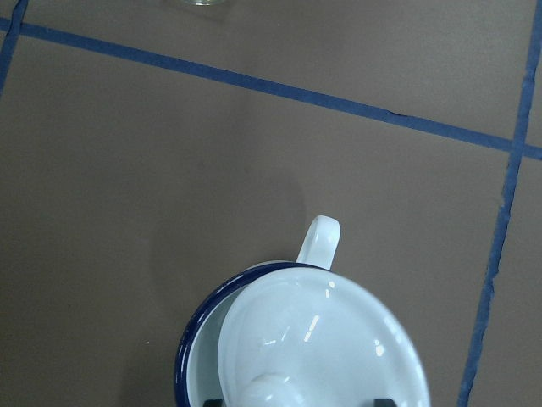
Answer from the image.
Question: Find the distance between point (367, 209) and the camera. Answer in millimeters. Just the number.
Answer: 298

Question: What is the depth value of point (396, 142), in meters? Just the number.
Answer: 0.301

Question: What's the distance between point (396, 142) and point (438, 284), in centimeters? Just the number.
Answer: 11.2

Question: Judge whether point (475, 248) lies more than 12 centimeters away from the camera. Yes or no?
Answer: yes

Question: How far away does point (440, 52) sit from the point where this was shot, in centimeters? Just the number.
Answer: 30.5

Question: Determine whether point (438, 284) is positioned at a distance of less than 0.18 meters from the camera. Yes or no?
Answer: no

